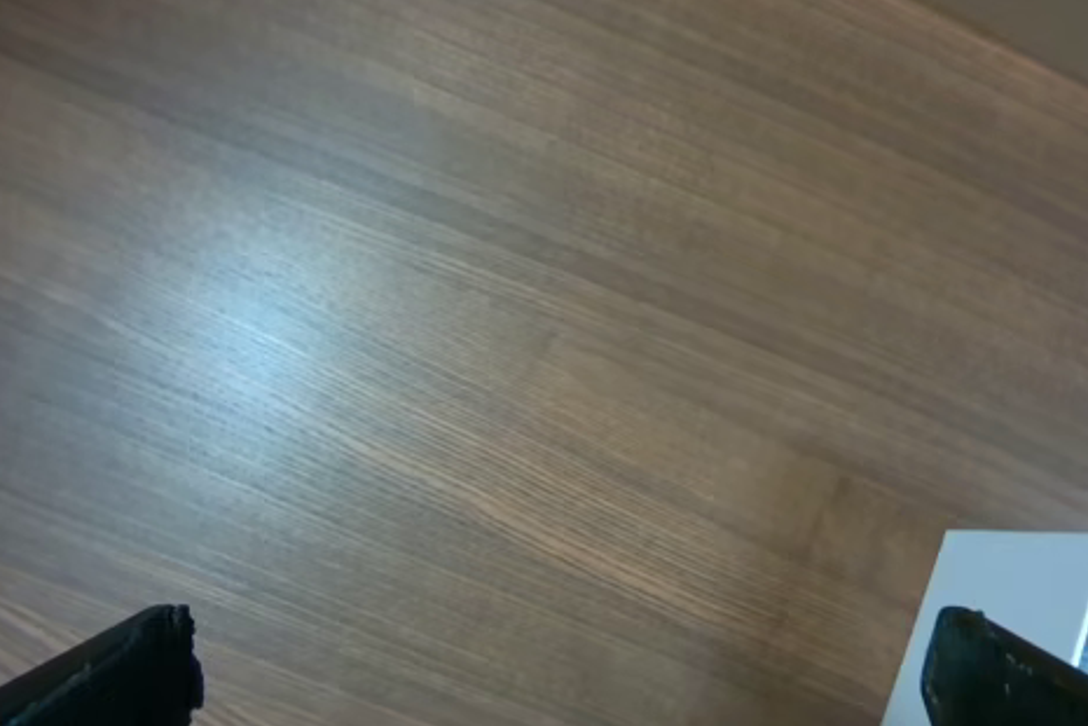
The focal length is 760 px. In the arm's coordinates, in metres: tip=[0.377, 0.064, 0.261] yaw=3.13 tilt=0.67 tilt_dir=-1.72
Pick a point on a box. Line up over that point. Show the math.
Box: at (1040, 577)
Spot straight below the gripper: (499, 563)
Error right in the picture ≈ 0.222 m
Error up in the picture ≈ -0.002 m
Picture right, in the arm's axes = (cos(yaw), sin(yaw)) = (cos(3.13), sin(3.13)) = (-1.000, 0.012)
Picture up, in the arm's axes = (-sin(yaw), cos(yaw)) = (-0.012, -1.000)
Move = error right × picture right + error up × picture up = 0.222 × (-1.000, 0.012) + (-0.002) × (-0.012, -1.000) = (-0.222, 0.005) m
New position = tip + move = (0.377, 0.064) + (-0.222, 0.005) = (0.155, 0.069) m
Length of the move = √((-0.222)² + 0.005²) = 0.222 m
Lined up already (within 0.02 m)? 0.222 ≥ 0.02, so no
